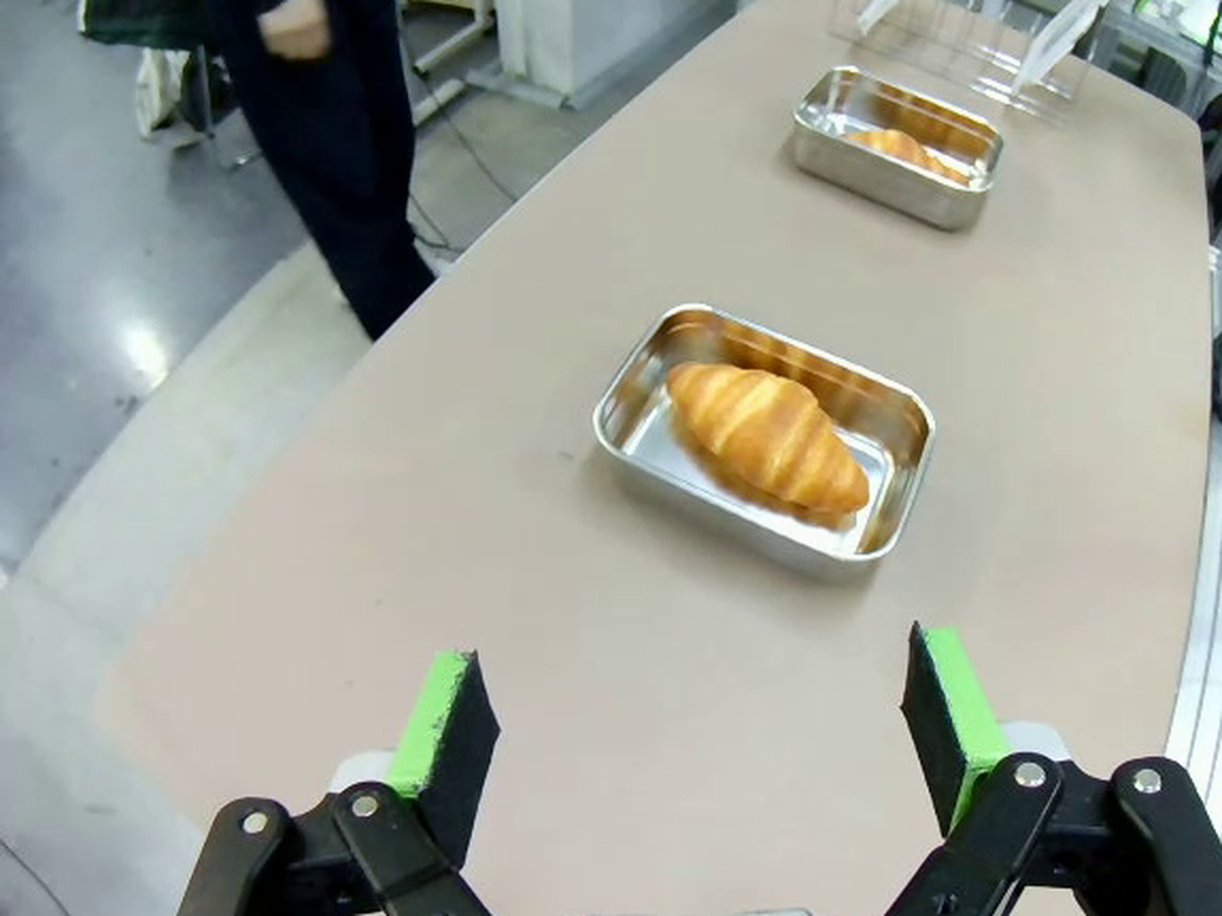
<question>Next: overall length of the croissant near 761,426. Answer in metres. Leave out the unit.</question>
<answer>0.146</answer>
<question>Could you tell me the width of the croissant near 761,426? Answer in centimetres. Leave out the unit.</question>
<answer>6.9</answer>
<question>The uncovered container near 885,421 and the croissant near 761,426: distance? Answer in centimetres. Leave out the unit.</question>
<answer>8.5</answer>
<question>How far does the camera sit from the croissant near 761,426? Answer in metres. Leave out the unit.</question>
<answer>0.456</answer>
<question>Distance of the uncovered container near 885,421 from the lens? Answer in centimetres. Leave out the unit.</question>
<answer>47.8</answer>
